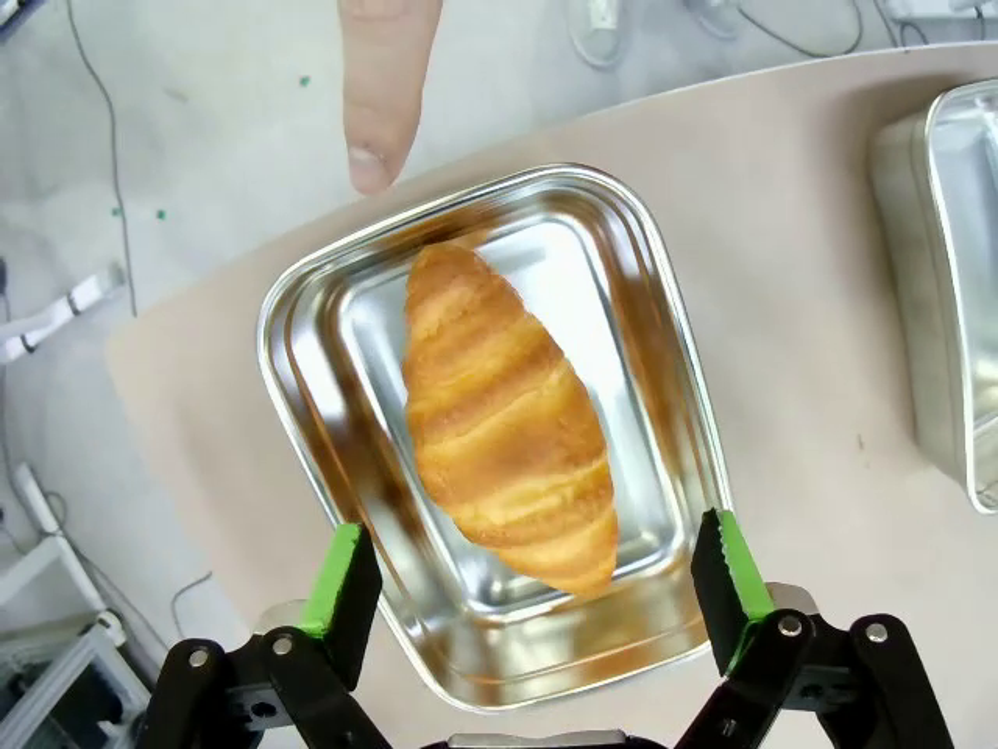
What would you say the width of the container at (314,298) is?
Just about 13.0 cm.
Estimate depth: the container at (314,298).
It's roughly 18.8 cm from the lens.
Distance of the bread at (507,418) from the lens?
18.1 cm or so.
